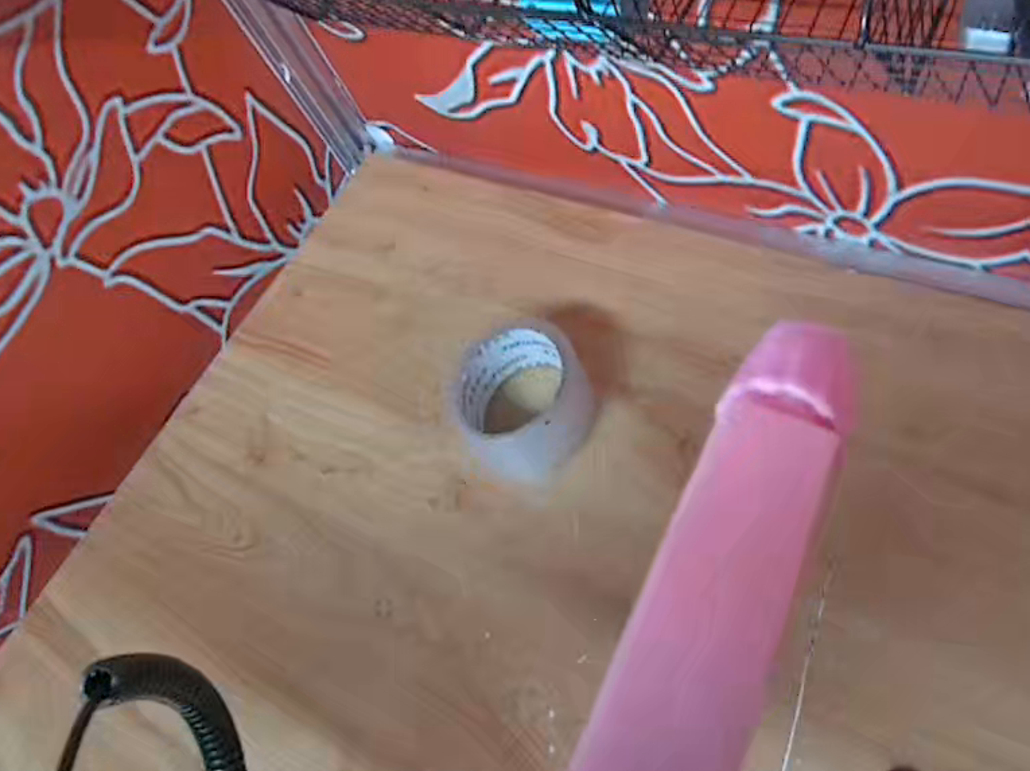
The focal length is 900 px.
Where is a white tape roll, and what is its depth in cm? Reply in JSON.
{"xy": [519, 386], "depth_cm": 64.9}
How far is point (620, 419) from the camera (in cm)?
61.6
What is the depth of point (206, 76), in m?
0.78
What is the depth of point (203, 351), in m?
0.84
